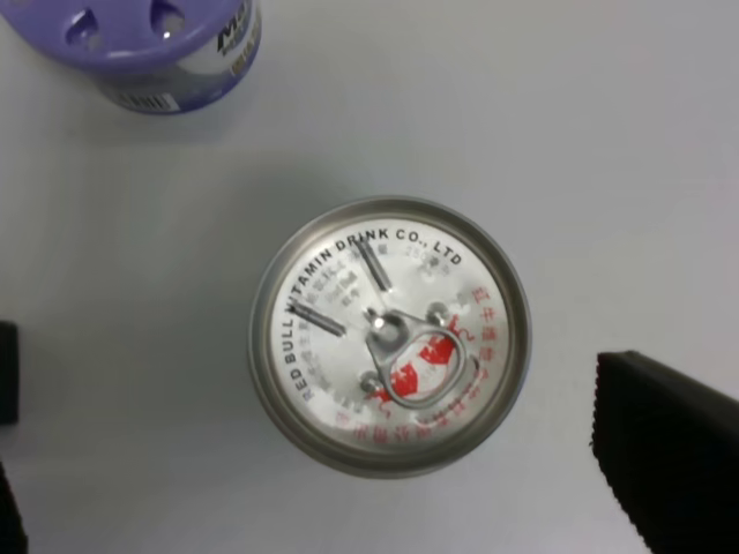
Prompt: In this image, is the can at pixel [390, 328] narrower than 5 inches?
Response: Yes.

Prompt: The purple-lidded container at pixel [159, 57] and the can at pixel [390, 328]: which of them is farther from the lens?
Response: purple-lidded container

